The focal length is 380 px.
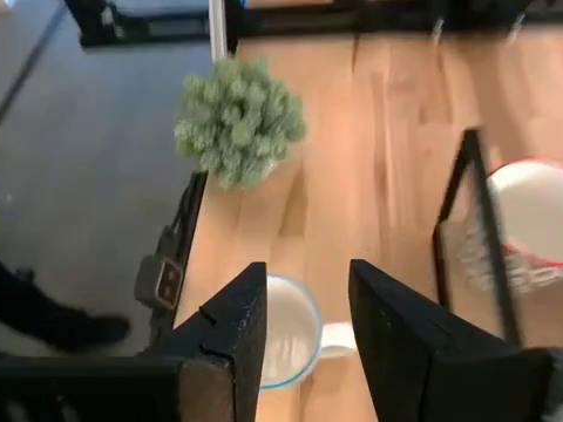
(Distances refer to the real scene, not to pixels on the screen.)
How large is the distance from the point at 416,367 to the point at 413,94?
0.522 m

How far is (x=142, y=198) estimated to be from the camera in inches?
61.36

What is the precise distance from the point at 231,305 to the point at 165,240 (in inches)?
14.06

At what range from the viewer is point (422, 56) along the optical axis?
22.06 inches

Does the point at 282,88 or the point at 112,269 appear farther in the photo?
the point at 112,269

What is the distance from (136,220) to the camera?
1.510 meters

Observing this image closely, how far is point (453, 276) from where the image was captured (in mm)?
356

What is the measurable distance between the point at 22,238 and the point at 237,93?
155.9cm

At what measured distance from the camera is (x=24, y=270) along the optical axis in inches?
57.16

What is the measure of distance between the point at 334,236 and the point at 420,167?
14.0 centimetres

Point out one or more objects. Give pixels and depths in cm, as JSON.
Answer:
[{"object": "green spiky plant ball", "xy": [239, 117], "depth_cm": 37.8}]

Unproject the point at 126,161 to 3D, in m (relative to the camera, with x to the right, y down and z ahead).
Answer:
(-0.690, -0.221, 1.670)

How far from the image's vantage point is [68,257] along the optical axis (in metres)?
1.461

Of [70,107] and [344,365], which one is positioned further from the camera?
[70,107]

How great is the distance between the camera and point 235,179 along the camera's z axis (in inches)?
15.99

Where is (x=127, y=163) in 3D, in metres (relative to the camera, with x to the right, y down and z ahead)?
(-0.681, -0.210, 1.661)

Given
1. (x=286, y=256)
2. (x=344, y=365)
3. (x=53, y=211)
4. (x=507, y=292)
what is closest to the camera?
(x=507, y=292)

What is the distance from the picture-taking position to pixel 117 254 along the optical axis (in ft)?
4.734
